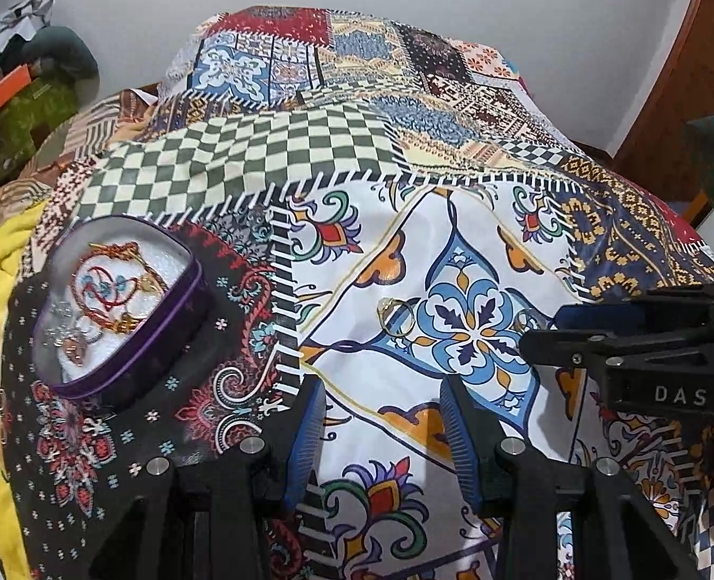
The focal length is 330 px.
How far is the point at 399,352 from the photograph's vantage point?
15.1cm

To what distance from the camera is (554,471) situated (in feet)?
0.187

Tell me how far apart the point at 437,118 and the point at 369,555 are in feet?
1.131

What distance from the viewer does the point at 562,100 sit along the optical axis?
1365mm

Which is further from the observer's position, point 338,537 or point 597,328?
point 597,328

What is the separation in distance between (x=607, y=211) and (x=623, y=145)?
6.917ft

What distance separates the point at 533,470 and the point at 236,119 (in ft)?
1.003

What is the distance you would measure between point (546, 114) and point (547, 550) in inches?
81.03

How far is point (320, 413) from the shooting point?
0.365 feet

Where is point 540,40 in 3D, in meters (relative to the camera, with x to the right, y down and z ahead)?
(0.855, -1.244, 1.064)

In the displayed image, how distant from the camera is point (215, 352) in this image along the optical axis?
14.2 centimetres

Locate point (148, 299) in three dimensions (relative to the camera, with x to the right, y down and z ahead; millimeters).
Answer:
(-98, 3, 131)

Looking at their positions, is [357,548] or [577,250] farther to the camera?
[577,250]

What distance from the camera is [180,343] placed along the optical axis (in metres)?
0.138

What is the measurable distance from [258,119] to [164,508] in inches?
10.53

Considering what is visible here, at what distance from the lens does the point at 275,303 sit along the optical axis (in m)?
0.160

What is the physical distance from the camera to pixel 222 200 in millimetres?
193

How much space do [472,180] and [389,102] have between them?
0.528ft

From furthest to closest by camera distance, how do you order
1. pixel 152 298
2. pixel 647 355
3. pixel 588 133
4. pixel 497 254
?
pixel 588 133, pixel 497 254, pixel 152 298, pixel 647 355

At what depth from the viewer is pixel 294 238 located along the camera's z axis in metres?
0.183

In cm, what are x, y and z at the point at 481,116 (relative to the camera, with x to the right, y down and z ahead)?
(20.6, -30.0, 47.8)

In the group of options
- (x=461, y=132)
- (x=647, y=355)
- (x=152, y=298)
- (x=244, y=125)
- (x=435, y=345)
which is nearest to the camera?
(x=647, y=355)
